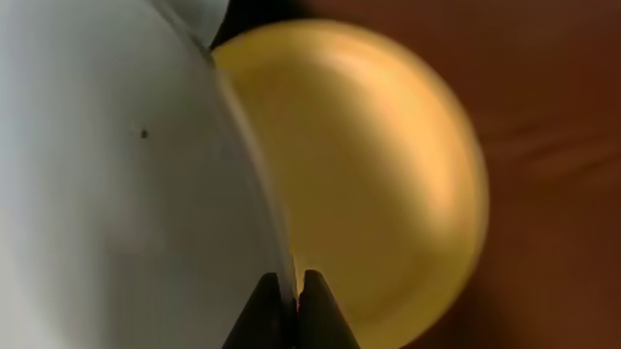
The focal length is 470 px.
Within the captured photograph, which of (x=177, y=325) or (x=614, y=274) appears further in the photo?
(x=614, y=274)

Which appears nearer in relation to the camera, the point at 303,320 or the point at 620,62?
the point at 303,320

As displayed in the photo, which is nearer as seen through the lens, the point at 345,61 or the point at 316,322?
the point at 316,322

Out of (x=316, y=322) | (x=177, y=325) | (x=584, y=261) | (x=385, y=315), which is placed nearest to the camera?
(x=316, y=322)

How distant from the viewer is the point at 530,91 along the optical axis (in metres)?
0.399

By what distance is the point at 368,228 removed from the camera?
28.7 centimetres

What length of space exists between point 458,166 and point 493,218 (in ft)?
0.268

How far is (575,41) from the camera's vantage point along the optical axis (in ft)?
1.435

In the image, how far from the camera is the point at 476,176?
29.2 cm

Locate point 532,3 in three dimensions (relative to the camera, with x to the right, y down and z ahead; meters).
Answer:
(0.203, -0.157, 0.427)

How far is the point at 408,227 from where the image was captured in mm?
290

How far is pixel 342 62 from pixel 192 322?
210mm

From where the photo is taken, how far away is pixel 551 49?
1.382 ft

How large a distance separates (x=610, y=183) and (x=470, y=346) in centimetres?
20.4

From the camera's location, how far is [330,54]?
0.288 meters

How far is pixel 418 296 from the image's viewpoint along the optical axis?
0.271 meters

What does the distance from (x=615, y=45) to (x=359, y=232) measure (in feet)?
1.176

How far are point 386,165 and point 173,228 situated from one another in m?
0.199

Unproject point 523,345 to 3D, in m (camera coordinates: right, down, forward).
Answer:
(0.146, 0.117, 0.337)

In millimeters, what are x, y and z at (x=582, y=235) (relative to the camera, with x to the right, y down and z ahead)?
(215, 48, 384)

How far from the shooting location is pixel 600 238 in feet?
1.280

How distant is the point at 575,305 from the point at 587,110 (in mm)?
170

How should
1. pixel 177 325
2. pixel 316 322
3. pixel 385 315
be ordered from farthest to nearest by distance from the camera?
pixel 385 315 → pixel 177 325 → pixel 316 322
